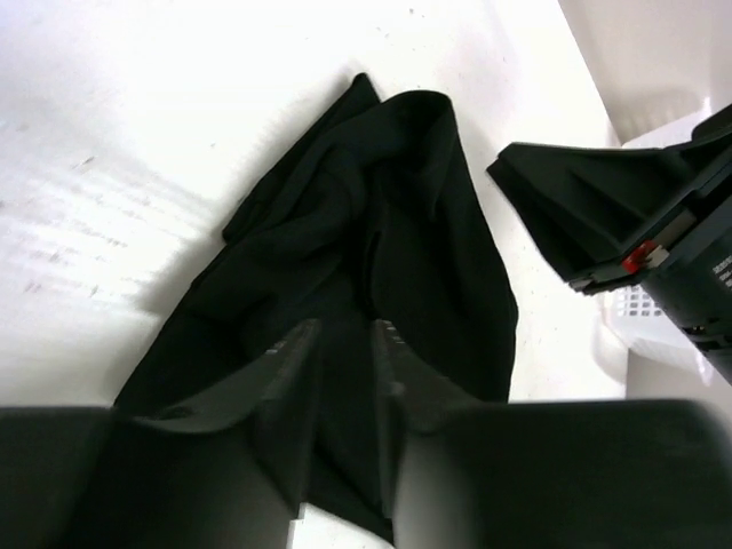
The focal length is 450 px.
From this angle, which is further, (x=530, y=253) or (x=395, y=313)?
(x=530, y=253)

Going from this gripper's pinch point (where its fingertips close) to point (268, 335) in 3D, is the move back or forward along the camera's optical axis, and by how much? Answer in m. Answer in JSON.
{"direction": "forward", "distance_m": 0.019}

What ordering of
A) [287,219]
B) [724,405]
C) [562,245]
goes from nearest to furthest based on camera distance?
[287,219]
[562,245]
[724,405]

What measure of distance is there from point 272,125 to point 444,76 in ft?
0.51

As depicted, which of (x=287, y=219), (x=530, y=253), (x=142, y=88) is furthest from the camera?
(x=530, y=253)

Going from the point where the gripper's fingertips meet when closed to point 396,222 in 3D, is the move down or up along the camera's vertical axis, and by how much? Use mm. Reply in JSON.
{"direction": "up", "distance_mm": 44}

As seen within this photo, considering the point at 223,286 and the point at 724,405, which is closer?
the point at 223,286

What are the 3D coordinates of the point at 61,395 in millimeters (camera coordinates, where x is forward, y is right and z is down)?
(134, -90, 35)

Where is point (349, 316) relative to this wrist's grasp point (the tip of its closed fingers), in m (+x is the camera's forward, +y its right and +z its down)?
(0.044, 0.001, -0.001)

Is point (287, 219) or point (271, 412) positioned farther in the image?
point (287, 219)

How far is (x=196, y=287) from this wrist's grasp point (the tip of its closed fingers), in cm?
5.7

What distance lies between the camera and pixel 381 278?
0.652 feet

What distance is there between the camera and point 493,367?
27.8cm

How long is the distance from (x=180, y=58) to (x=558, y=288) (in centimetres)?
40.9

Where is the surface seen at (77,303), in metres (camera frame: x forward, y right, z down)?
(0.137, -0.087, 0.007)

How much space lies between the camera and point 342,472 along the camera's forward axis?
0.695 ft

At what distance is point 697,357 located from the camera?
50.0cm

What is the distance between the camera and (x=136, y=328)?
0.15 m

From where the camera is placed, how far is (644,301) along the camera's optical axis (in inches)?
21.42

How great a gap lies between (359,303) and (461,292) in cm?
7.1

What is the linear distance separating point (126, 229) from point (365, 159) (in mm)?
104

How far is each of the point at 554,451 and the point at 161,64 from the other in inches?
6.87

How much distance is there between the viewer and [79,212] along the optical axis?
13.8 centimetres

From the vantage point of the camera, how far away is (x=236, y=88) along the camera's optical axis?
0.18 metres

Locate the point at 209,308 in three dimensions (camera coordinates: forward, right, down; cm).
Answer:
(15.9, -5.3, 1.0)

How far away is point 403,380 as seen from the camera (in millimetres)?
91

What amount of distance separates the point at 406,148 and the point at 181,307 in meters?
0.13
